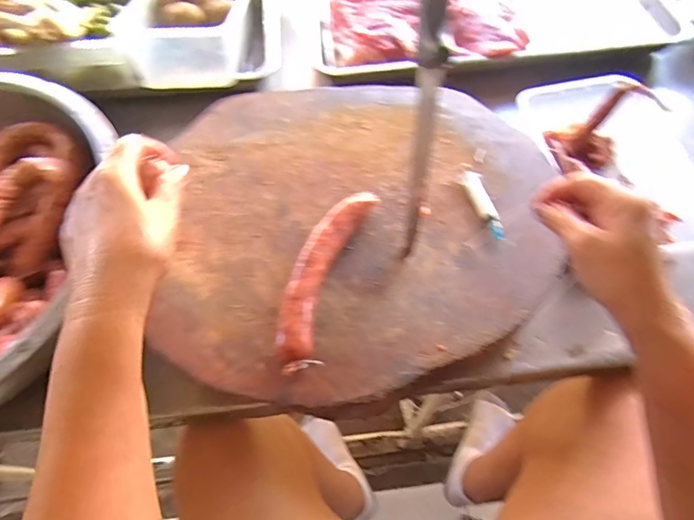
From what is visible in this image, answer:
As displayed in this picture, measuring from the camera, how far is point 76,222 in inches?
11.55

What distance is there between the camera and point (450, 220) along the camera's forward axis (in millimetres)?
443

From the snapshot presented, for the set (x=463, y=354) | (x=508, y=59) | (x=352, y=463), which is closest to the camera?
(x=463, y=354)

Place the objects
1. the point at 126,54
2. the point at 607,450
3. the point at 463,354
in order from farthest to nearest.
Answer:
1. the point at 126,54
2. the point at 607,450
3. the point at 463,354

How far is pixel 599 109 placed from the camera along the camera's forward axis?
1.912 ft

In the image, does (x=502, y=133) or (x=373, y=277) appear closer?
(x=373, y=277)

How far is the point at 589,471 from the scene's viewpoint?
444mm

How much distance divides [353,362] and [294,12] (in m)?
0.739

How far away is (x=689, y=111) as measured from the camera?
0.610 m

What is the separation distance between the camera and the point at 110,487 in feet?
0.821

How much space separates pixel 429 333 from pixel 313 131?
278 mm

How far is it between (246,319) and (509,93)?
0.559 meters

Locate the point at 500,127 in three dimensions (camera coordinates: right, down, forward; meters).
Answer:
(0.183, -0.158, 0.519)

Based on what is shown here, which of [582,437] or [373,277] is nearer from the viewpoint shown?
[373,277]

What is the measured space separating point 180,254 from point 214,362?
0.388ft

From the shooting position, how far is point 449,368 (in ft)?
1.253

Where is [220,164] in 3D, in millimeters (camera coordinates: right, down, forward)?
(-145, -109, 498)

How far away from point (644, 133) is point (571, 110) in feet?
0.365

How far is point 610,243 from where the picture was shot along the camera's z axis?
30.4 cm

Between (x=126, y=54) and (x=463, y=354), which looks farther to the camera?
(x=126, y=54)

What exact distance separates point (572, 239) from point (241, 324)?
0.924ft

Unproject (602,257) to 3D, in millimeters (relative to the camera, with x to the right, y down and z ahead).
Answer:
(177, -1, 302)

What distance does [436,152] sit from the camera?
0.488 m
